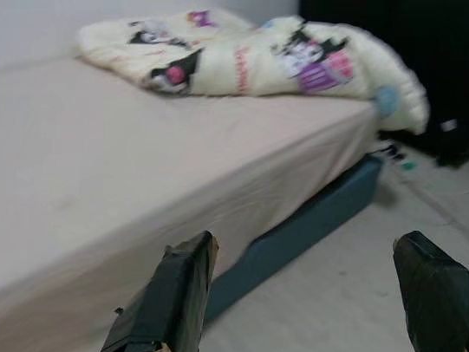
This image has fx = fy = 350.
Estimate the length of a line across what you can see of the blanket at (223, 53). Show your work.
Actual size ≈ 103.7 cm
Endpoints: (81, 30), (422, 86)
Size in pixels = √((422 - 81)² + (86 - 30)²) = 346 px
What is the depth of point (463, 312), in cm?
7.0
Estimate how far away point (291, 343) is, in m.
0.882
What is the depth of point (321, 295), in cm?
98.9
